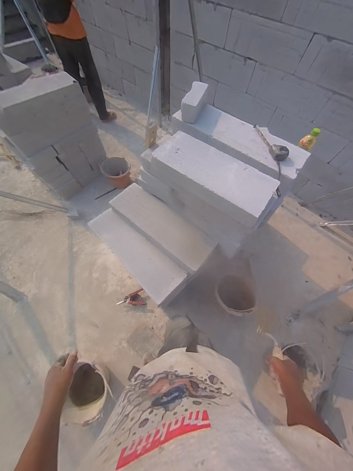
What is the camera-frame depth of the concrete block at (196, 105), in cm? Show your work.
Edges: (204, 83), (182, 121)
Actual size across the view ~ 20.0 cm
Apparent size = sqrt((204 - 182)**2 + (121 - 83)**2) = 44 px
Focal length ~ 170 px
Distance = focal length * actual size / apparent size = 170 * 20.0 / 44 = 77.3 cm
